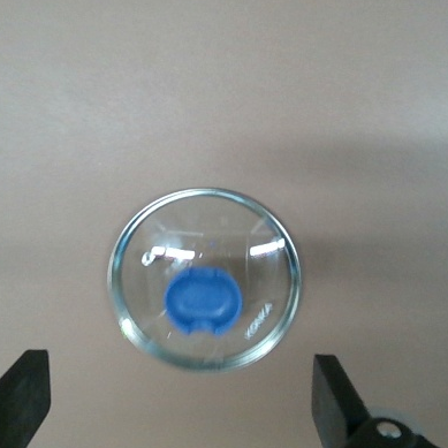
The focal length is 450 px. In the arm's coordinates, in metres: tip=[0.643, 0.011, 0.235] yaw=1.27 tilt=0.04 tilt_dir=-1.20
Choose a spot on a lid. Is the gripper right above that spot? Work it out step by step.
Lid: pixel (204, 272)
Going straight down, the gripper lands at: (207, 249)
Error right in the image ≈ 0.000 m
Error up in the image ≈ -0.009 m
Image right, in the arm's axes = (cos(yaw), sin(yaw)) = (cos(1.27), sin(1.27)) = (0.296, 0.955)
Image up, in the arm's axes = (-sin(yaw), cos(yaw)) = (-0.955, 0.296)
Move = error right · image right + error up · image up = 0.000 · (0.296, 0.955) + (-0.009) · (-0.955, 0.296) = (0.009, -0.003) m
Target = tip + move = (0.643, 0.011) + (0.009, -0.003) = (0.652, 0.008) m
Length of the move = √(0.009² + (-0.003)²) = 0.009 m
Lined up (within 0.02 m)? 0.009 < 0.02, so yes
